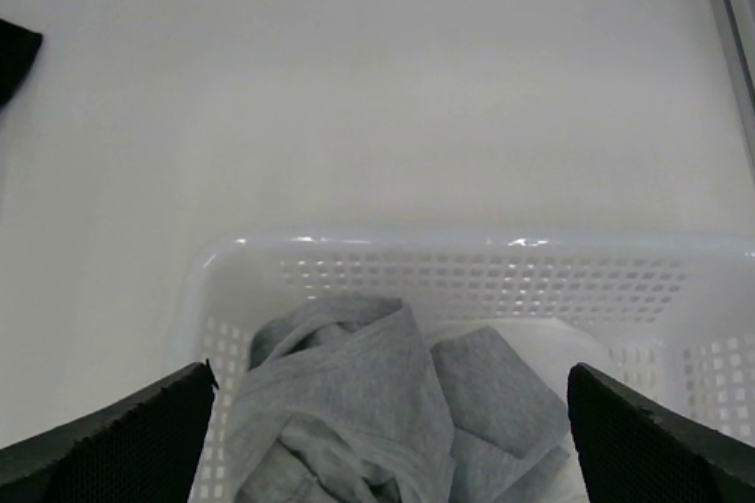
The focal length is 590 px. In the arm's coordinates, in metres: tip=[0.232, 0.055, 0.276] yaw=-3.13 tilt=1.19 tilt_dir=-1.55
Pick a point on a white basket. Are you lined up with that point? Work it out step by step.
White basket: pixel (701, 316)
Going straight down, the gripper lands at: (397, 424)
Offset right in the image ≈ 0.195 m
Offset up in the image ≈ 0.073 m
Image right, in the arm's axes = (cos(yaw), sin(yaw)) = (cos(-3.13), sin(-3.13)) = (-1.000, -0.012)
Image up, in the arm's axes = (-sin(yaw), cos(yaw)) = (0.012, -1.000)
Move = offset right × image right + offset up × image up = 0.195 × (-1.000, -0.012) + 0.073 × (0.012, -1.000) = (-0.194, -0.075) m
Goal = tip + move = (0.232, 0.055) + (-0.194, -0.075) = (0.038, -0.020) m
Length of the move = √((-0.194)² + (-0.075)²) = 0.208 m
Lined up (within 0.02 m)? 0.208 ≥ 0.02, so no
